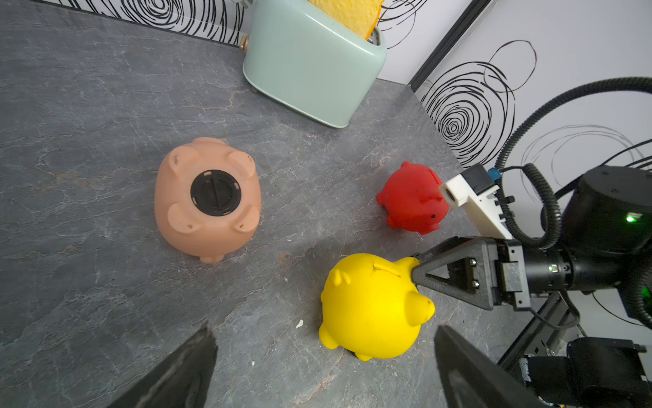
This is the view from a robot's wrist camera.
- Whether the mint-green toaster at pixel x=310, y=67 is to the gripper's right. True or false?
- false
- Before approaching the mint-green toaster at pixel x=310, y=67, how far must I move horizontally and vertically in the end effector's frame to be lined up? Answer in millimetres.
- The gripper should go 21mm to the left and 109mm up.
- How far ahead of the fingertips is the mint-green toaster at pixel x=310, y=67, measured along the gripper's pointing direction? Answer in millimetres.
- It's 376mm.
